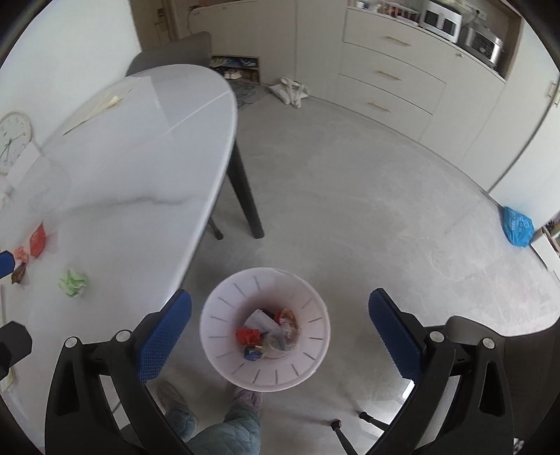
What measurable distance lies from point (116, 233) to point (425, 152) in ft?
6.326

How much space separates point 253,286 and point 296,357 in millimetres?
206

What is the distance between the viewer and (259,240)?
1041 mm

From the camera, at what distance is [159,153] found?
0.945ft

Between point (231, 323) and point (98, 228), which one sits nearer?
point (98, 228)

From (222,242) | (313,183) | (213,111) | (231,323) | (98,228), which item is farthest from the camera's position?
(313,183)

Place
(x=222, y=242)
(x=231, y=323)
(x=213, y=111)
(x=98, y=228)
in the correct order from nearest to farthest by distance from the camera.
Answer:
1. (x=98, y=228)
2. (x=213, y=111)
3. (x=231, y=323)
4. (x=222, y=242)

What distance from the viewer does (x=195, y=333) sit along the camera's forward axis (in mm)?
830

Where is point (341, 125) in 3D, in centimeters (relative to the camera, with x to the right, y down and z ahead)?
(48.3, -81.5, 148.4)

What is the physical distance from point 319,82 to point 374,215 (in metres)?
1.251

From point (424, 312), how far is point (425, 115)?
1.356 meters

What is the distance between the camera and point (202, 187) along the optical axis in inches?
9.90

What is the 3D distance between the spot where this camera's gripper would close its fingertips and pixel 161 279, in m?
0.143

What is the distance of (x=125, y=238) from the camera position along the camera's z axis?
21.9 cm

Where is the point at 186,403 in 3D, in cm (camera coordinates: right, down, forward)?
(-41.7, 77.2, 66.2)

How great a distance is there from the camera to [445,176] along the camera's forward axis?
127.0 centimetres

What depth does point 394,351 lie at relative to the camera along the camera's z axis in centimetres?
7.2

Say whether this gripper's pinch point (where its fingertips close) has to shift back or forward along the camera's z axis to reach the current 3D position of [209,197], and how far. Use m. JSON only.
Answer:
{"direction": "forward", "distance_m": 0.115}

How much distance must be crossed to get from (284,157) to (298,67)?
0.967 meters

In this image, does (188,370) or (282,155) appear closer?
(188,370)

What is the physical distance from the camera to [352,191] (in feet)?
3.878

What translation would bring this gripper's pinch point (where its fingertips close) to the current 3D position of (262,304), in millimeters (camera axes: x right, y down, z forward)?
(-47, 161, 428)

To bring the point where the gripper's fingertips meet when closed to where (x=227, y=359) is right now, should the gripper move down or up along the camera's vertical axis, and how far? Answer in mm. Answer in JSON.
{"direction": "down", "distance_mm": 243}

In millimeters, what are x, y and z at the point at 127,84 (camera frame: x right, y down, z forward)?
(-568, -545, 510)

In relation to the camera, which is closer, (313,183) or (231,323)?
(231,323)

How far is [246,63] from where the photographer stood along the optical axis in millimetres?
1676

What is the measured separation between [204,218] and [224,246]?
0.819 m
